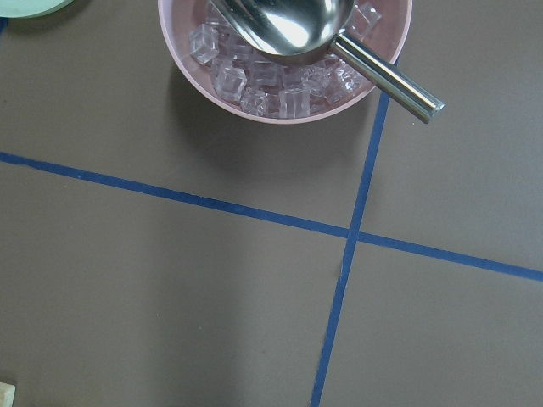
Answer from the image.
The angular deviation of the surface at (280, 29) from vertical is 66 deg.
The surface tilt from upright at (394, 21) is 22 deg.
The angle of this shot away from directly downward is 1 deg.
